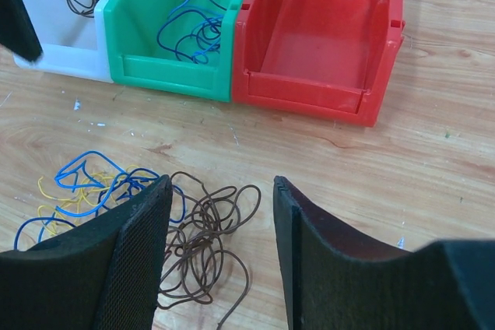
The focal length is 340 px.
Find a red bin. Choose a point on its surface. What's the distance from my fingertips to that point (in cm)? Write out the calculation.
Where the fingertips would meet: at (223, 185), depth ≈ 14.9 cm
Red bin: at (321, 24), depth ≈ 34.5 cm
Forward = object depth - fingertip depth = 34.5 - 14.9 = 19.6 cm
Right of the fingertips ≈ 9.3 cm
Down from the fingertips ≈ -14.1 cm
Straight-line distance = sqrt(forward^2 + right^2 + down^2) = sqrt(19.6^2 + 9.3^2 + (-14.1)^2) = 25.9 cm
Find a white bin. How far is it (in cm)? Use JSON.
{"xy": [71, 33], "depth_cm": 39.7}
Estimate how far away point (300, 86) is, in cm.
26.9
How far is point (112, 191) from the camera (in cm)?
30.4
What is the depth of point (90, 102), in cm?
35.3
